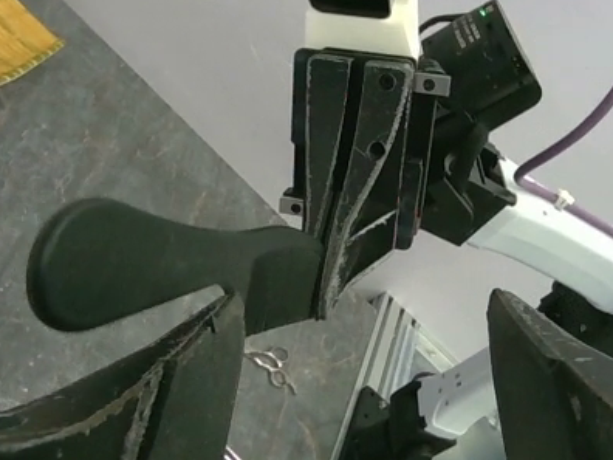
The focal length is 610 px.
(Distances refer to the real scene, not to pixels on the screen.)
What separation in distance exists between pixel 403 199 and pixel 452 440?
473 mm

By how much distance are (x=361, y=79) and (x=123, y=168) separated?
556 mm

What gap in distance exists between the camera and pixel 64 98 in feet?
2.561

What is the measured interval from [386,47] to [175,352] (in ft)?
0.781

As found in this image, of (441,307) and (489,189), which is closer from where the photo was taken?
(489,189)

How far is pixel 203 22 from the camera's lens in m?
0.875

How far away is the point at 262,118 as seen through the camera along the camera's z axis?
92.5 centimetres

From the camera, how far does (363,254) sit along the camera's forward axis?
0.312 metres

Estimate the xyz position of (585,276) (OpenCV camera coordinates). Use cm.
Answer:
(22.9, 3.8, 47.7)

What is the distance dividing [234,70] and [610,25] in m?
0.517

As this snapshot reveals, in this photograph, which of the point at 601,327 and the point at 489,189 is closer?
the point at 489,189

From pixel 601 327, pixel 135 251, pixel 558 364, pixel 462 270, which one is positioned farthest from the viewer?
pixel 462 270

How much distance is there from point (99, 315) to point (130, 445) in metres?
0.027

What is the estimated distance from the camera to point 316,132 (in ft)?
0.968

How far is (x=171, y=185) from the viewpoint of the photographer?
82.9cm

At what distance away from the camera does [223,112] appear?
36.94 inches

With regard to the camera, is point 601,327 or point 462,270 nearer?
point 601,327

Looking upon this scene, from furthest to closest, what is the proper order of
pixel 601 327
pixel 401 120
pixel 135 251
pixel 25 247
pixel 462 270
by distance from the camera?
pixel 462 270
pixel 25 247
pixel 601 327
pixel 401 120
pixel 135 251

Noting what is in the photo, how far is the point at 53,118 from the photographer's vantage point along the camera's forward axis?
75.3 cm

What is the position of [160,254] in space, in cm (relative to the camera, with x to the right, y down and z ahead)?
(-2.7, 0.5, 11.9)

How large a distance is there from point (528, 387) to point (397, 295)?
37.29 inches

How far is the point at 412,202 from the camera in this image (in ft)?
1.048

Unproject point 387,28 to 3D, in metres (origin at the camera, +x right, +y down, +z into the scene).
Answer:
(0.041, -0.100, 0.298)
